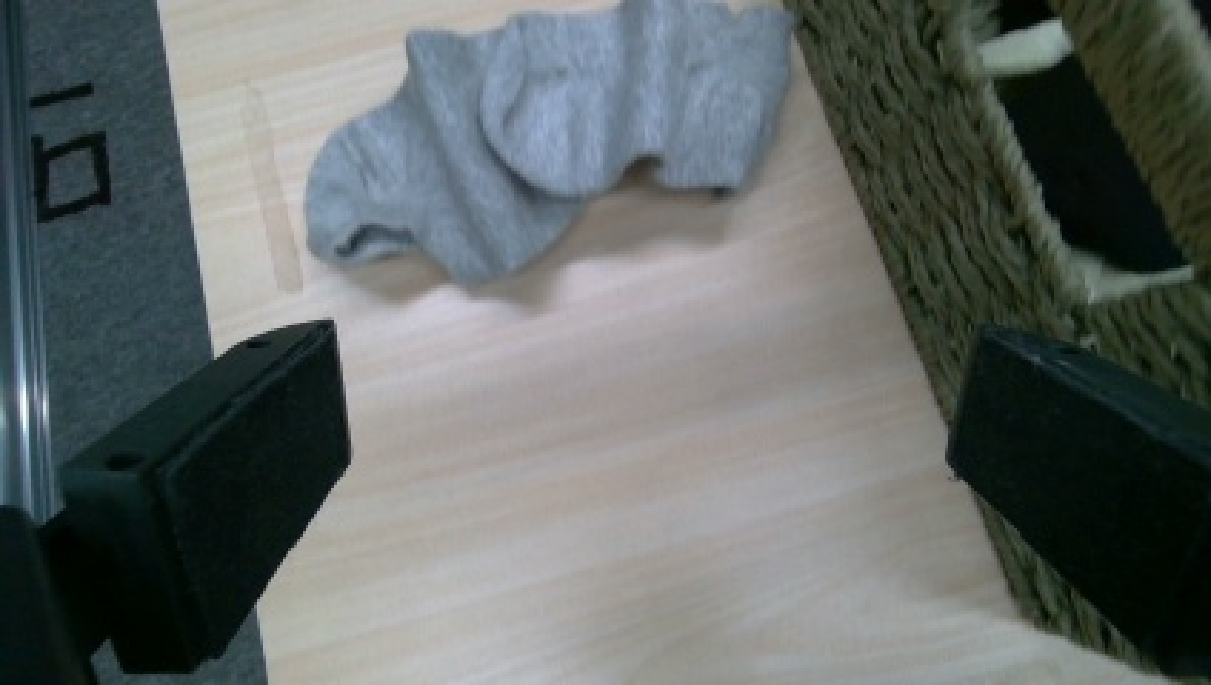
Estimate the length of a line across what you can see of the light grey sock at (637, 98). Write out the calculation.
Actual size ≈ 10.1 cm
Opposite edges: (484, 98), (781, 98)
Size in the image = 781 − 484 = 297 px
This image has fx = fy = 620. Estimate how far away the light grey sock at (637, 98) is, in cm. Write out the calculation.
Distance from the camera = focal length × actual size ÷ size in the image = 620 × 10.1 ÷ 297 = 21.1 cm
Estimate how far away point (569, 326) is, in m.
0.221
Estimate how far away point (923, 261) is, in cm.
19.8
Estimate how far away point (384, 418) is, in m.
0.217
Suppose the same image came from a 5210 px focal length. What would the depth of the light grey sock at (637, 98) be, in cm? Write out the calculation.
Distance from the camera = focal length × actual size ÷ size in the image = 5210 × 10.1 ÷ 297 = 177.2 cm
